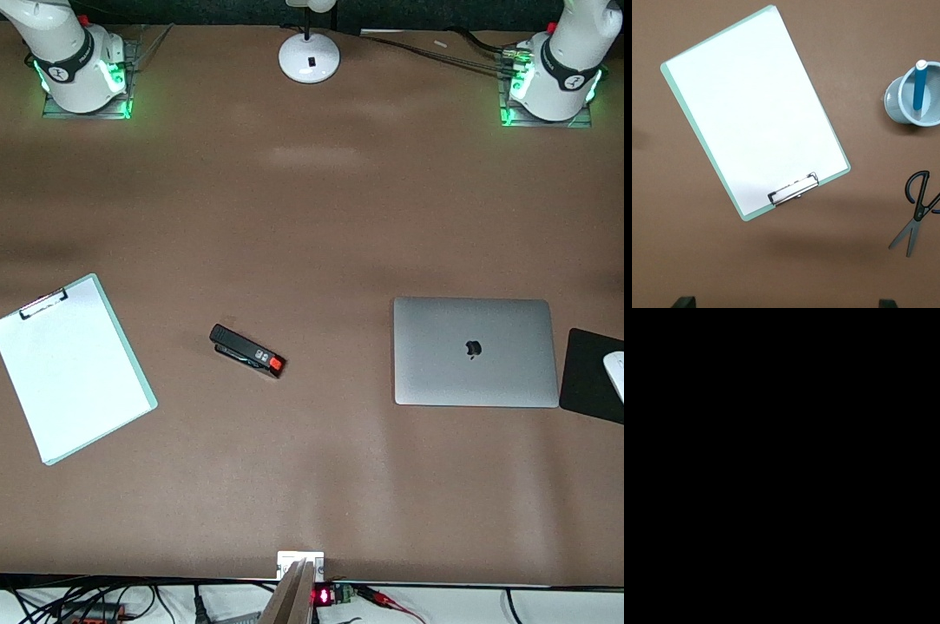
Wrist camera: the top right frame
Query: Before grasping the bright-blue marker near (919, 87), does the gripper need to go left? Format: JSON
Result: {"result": false}
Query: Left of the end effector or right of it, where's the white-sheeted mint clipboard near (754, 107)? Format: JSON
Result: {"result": "left"}
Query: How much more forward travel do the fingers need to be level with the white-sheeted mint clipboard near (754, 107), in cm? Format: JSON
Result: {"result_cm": 39.7}
